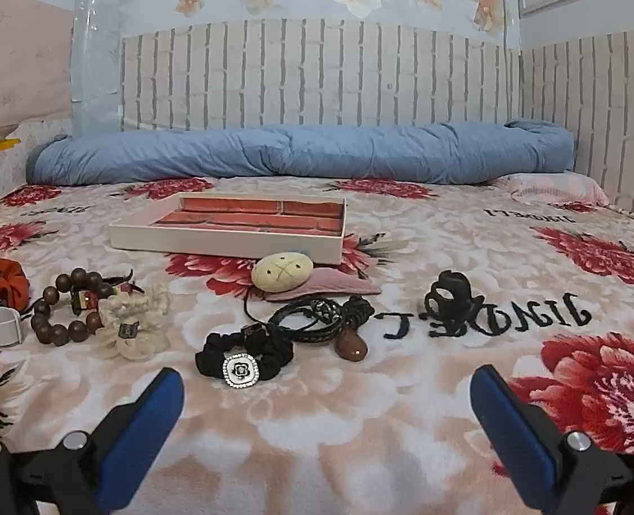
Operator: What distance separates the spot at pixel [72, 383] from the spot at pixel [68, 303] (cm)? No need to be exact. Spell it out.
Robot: Fifteen centimetres
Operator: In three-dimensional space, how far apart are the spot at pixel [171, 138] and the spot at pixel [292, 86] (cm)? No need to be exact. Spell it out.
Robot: Fifty-seven centimetres
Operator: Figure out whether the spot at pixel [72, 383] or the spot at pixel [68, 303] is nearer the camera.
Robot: The spot at pixel [72, 383]
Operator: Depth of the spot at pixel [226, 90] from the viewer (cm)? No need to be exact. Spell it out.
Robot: One hundred thirty-one centimetres
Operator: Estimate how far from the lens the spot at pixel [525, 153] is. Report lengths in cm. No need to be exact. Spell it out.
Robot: Ninety-four centimetres
